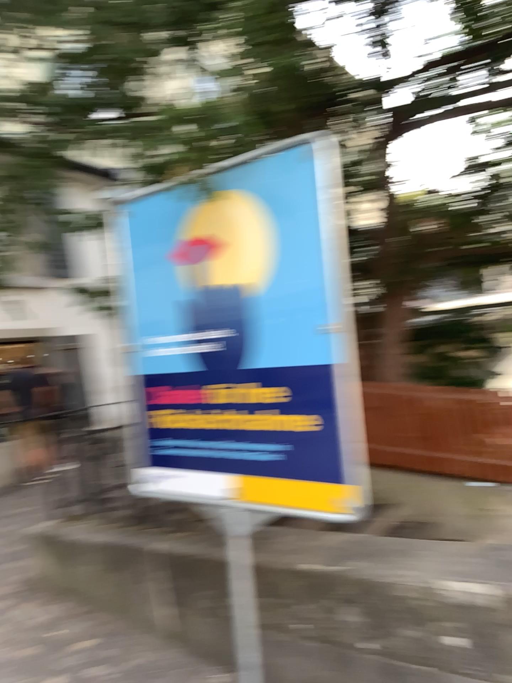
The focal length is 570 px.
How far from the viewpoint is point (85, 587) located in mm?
3809

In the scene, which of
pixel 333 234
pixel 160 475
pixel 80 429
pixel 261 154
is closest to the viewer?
pixel 333 234

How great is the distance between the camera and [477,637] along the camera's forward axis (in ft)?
6.70

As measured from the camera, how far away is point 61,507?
4.22 metres

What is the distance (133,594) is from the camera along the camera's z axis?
11.3ft

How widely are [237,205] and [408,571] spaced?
1554 millimetres

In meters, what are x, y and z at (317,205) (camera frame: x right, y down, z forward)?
(0.20, -0.43, 1.85)

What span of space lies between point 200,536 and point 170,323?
1452 millimetres

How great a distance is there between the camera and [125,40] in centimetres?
304

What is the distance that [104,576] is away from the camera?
3662 millimetres

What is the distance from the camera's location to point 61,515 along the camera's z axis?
4.22m

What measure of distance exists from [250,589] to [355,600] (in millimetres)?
607

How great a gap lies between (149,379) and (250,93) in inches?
47.0

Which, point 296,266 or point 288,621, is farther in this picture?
point 288,621

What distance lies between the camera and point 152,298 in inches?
92.8

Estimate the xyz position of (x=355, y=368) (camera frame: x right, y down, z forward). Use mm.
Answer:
(316, 93, 1847)

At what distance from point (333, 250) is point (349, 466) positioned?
0.70 m

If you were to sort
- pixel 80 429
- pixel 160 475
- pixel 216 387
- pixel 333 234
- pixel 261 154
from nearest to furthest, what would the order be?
pixel 333 234
pixel 261 154
pixel 216 387
pixel 160 475
pixel 80 429

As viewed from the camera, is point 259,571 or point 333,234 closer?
point 333,234

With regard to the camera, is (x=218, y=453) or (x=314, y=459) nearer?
(x=314, y=459)

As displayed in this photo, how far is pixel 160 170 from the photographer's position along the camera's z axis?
245 cm

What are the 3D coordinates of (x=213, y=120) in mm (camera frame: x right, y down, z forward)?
(-140, -703, 1828)

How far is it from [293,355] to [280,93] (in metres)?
0.85
